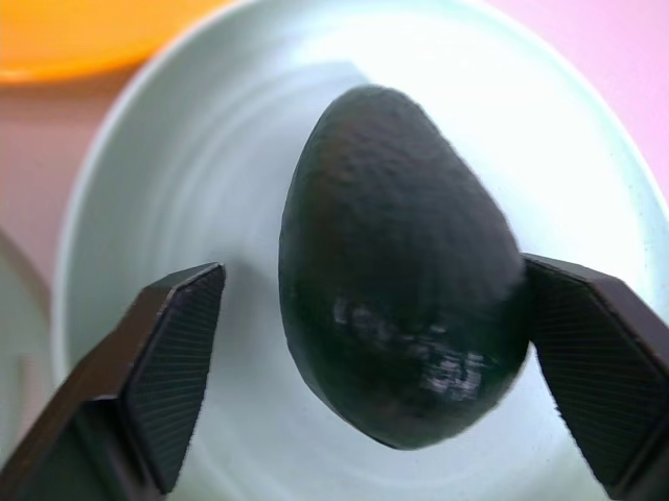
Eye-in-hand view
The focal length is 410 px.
What is the distance between the camera and point column 505, row 256, in meters? Number only.

0.084

Tell me if the small dark green avocado near column 402, row 261 is beyond 0.044 meters from the camera. Write 1 for yes and 0 for no.

1

Determine the distance from point column 405, row 247 to the small dark green avocado near column 402, row 261. I need it in meters. Number only.

0.003

Can you tell how far point column 388, row 17 is from the camera, in meters? Number only.

0.136

